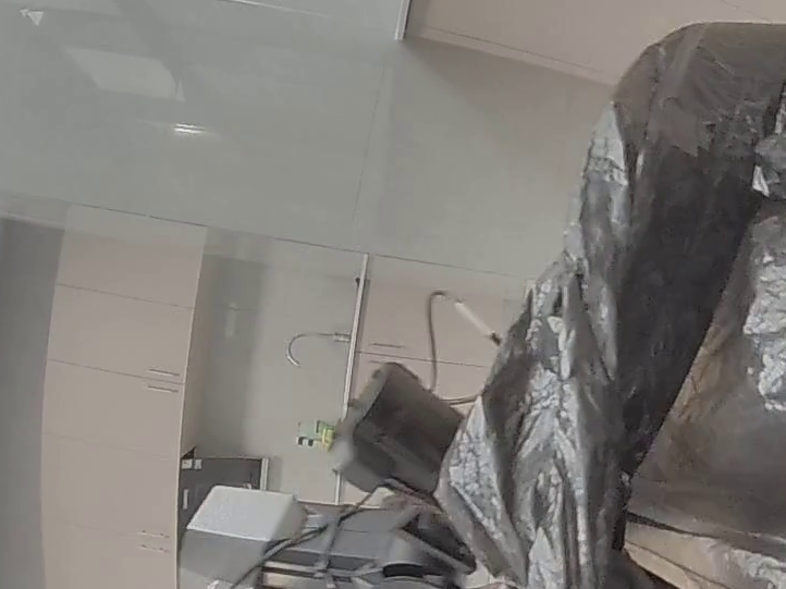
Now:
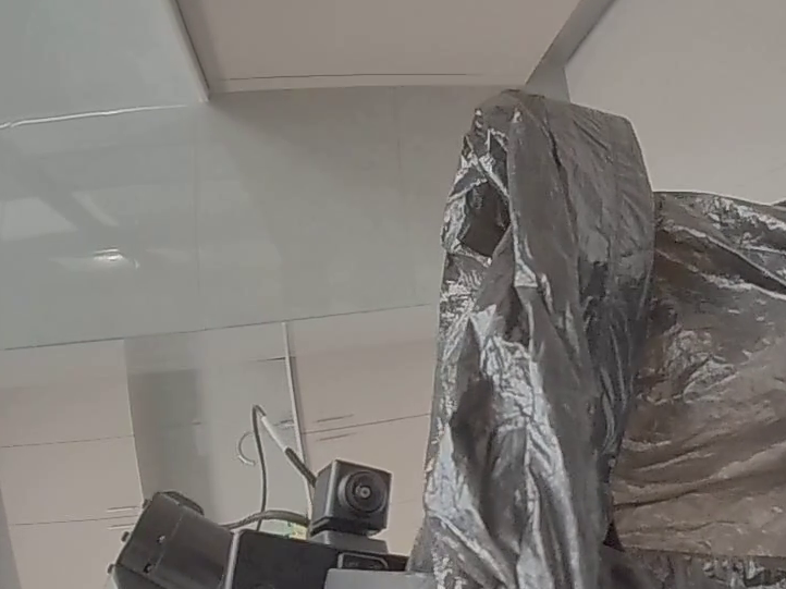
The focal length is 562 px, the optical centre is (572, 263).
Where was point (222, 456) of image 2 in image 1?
[268, 347]
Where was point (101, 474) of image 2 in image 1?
[152, 335]
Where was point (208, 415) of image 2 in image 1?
[267, 308]
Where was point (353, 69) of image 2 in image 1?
[546, 52]
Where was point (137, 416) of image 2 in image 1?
[201, 291]
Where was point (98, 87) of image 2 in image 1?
out of view
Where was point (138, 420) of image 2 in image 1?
[201, 296]
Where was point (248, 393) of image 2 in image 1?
[311, 301]
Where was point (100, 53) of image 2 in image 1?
out of view
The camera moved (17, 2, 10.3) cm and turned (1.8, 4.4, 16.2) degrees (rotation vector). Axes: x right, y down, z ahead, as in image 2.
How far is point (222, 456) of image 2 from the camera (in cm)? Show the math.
In image 1: (268, 347)
Lens distortion: too large to triangulate
Depth ≈ 240.1 cm
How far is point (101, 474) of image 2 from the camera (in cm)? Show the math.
In image 1: (152, 335)
Lens distortion: too large to triangulate
Depth ≈ 199.4 cm
